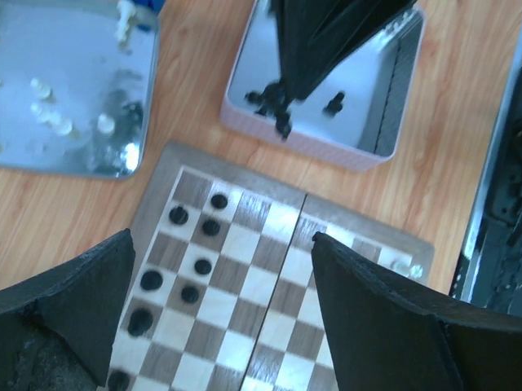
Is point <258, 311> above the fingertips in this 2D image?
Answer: no
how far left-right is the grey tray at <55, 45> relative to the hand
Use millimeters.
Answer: left by 174 millimeters
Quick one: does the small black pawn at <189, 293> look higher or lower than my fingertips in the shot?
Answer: lower
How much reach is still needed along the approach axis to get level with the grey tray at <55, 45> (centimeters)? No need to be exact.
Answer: 27 centimeters
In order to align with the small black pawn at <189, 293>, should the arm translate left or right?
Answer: left
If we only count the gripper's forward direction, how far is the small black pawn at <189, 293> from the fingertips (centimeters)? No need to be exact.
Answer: 5 centimeters
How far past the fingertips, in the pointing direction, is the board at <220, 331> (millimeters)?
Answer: 25 millimeters
